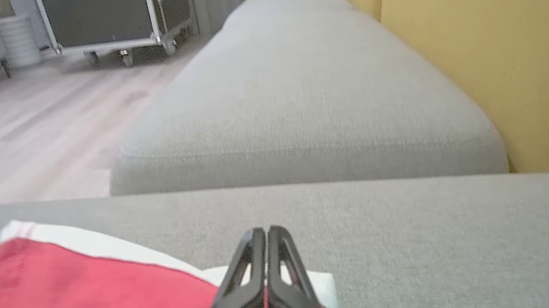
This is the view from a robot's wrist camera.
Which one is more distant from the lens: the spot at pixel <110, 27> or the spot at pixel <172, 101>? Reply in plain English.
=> It's the spot at pixel <110, 27>.
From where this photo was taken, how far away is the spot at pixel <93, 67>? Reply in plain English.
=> That's 2.66 m.
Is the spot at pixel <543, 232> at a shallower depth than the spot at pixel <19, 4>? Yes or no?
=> Yes.
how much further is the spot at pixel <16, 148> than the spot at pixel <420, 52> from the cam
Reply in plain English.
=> Approximately 0.53 m.
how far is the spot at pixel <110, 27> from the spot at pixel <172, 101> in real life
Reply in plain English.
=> Somewhere around 2.13 m.
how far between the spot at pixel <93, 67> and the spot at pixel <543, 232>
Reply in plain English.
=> Approximately 2.89 m.
